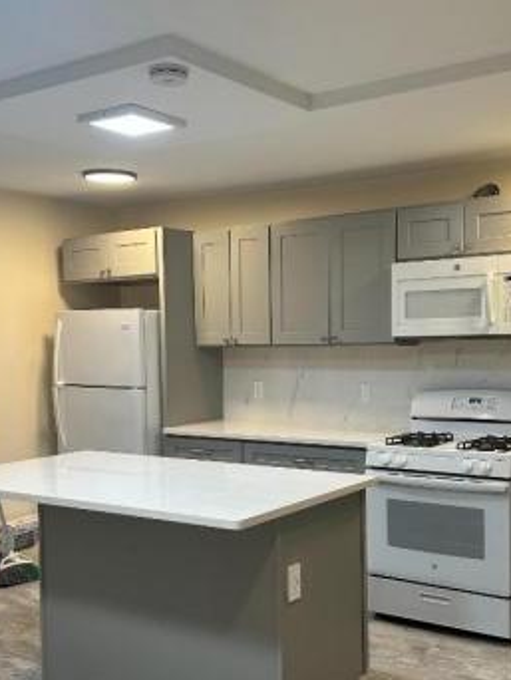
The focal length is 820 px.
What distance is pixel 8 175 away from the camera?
15.9 ft

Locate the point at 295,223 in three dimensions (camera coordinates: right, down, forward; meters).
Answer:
(0.23, -0.68, 4.86)

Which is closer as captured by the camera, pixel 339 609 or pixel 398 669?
pixel 339 609

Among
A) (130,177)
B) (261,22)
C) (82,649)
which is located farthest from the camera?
(130,177)

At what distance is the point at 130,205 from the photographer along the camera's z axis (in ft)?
19.5

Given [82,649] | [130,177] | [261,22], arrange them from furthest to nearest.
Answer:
1. [130,177]
2. [82,649]
3. [261,22]

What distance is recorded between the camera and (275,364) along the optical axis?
5331 millimetres

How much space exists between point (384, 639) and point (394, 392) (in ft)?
4.92

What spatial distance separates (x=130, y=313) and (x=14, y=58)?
7.59 ft

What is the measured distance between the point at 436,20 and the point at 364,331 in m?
2.22

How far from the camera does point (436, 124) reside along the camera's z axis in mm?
3711

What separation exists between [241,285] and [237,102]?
189 centimetres

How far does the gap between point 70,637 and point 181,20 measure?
228cm

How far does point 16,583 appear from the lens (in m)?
4.82

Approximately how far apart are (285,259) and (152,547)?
237cm

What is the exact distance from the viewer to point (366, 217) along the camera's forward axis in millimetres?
4573

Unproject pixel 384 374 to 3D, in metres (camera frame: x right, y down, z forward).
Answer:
(0.77, 0.21, 4.87)

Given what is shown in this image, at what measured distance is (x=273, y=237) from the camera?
494 cm

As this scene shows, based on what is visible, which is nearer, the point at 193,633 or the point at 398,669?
the point at 193,633

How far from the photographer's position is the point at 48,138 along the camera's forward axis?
387 cm

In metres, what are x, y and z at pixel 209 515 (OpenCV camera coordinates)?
(-0.13, 0.51, 2.36)

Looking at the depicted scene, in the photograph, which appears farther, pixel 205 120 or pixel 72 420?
pixel 72 420

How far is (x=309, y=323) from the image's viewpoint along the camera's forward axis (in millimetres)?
4808
